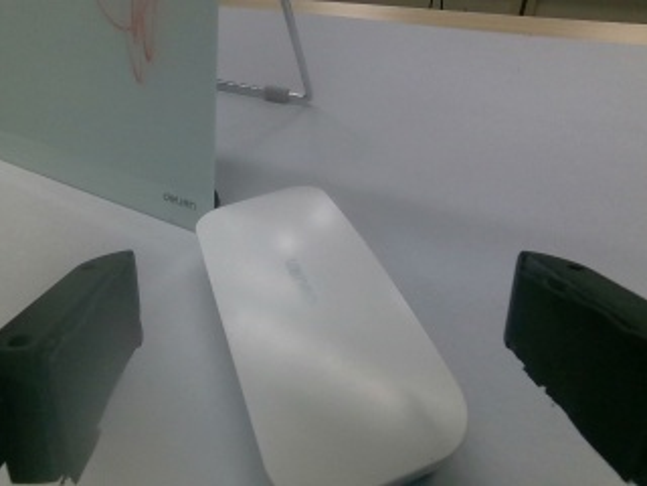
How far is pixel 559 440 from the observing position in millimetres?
148

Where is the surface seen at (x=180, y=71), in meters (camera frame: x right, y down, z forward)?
(-0.064, -0.077, 0.192)

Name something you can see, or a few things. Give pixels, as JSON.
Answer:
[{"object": "eraser", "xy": [320, 325]}]

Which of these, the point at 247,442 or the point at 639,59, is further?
the point at 639,59

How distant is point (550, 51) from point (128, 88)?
312 mm

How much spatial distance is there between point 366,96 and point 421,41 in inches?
4.15

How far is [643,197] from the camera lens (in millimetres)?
231

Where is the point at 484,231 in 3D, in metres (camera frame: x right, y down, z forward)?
(0.076, -0.005, 0.217)

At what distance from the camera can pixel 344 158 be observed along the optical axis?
266 millimetres

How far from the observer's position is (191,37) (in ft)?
0.600

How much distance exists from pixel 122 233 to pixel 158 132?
0.058m

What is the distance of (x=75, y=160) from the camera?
0.812ft

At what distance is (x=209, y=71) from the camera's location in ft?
0.608

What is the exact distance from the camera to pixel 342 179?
0.252 m

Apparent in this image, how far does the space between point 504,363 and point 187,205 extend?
0.158 metres

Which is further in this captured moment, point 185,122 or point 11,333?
point 185,122

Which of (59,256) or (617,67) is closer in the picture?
(59,256)

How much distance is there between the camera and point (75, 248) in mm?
219
